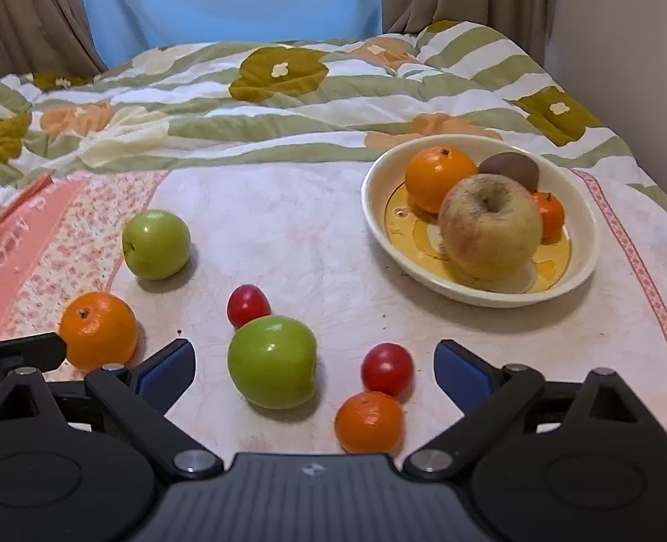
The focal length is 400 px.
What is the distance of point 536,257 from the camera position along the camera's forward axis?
11.40 inches

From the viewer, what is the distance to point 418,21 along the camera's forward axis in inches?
43.23

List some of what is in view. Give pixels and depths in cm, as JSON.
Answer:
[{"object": "small mandarin", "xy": [369, 422], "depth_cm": 19.5}, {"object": "cream bowl", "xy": [467, 295], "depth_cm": 23.6}, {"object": "striped floral quilt", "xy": [208, 95], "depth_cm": 89.6}, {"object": "green apple", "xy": [272, 362], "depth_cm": 20.4}]

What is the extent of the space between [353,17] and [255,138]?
34.95 inches

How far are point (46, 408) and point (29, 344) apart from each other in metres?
0.104

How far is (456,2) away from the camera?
101.4cm

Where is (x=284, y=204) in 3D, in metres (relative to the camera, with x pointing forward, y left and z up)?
(0.354, 0.043, 0.059)

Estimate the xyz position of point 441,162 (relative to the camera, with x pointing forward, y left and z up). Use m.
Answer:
(0.301, -0.086, 0.084)

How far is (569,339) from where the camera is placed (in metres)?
0.247

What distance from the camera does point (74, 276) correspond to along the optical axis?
0.306 meters

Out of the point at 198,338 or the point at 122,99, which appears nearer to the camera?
the point at 198,338

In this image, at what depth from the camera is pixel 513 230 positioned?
0.766ft

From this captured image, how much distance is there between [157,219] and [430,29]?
1.155 m

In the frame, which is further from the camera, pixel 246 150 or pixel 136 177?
pixel 246 150

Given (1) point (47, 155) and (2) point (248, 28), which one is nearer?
(1) point (47, 155)

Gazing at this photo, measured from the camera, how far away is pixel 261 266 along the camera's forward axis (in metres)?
0.305

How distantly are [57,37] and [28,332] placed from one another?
144.7 cm

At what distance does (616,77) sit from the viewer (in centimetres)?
85.0
